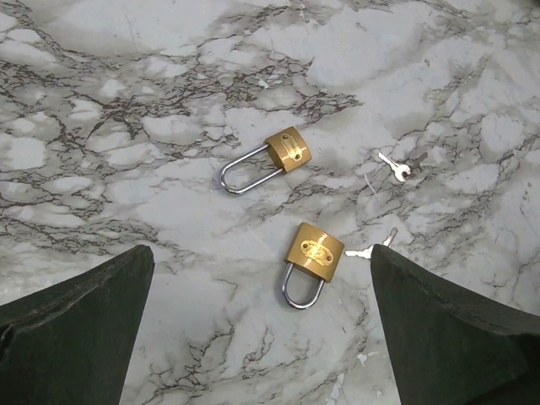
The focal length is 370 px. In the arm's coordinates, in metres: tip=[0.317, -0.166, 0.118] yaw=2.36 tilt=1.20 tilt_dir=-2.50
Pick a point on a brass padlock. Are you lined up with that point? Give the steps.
Brass padlock: pixel (286, 147)
Spot straight below the gripper: (211, 279)
Gap right in the image ~ 0.047 m
Gap up in the image ~ 0.096 m
Image right, in the arm's axes = (cos(yaw), sin(yaw)) = (cos(2.36), sin(2.36)) = (-0.710, 0.704)
Image up, in the arm's axes = (-sin(yaw), cos(yaw)) = (-0.704, -0.710)
Move = gap right * image right + gap up * image up = 0.047 * (-0.710, 0.704) + 0.096 * (-0.704, -0.710) = (-0.101, -0.035) m
Target = tip + move = (0.317, -0.166) + (-0.101, -0.035) = (0.216, -0.201) m
Distance to move = sqrt((-0.101)**2 + (-0.035)**2) = 0.107 m
Lined up (within 0.02 m)? 0.107 >= 0.02, so no
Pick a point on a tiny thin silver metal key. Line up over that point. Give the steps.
Tiny thin silver metal key: pixel (400, 169)
Spot straight below the gripper: (211, 279)
Gap right in the image ~ 0.160 m
Gap up in the image ~ 0.100 m
Image right, in the arm's axes = (cos(yaw), sin(yaw)) = (cos(2.36), sin(2.36)) = (-0.710, 0.704)
Image up, in the arm's axes = (-sin(yaw), cos(yaw)) = (-0.704, -0.710)
Move = gap right * image right + gap up * image up = 0.160 * (-0.710, 0.704) + 0.100 * (-0.704, -0.710) = (-0.184, 0.042) m
Target = tip + move = (0.317, -0.166) + (-0.184, 0.042) = (0.133, -0.124) m
Distance to move = sqrt((-0.184)**2 + 0.042**2) = 0.189 m
Lined up already (within 0.02 m)? 0.189 >= 0.02, so no
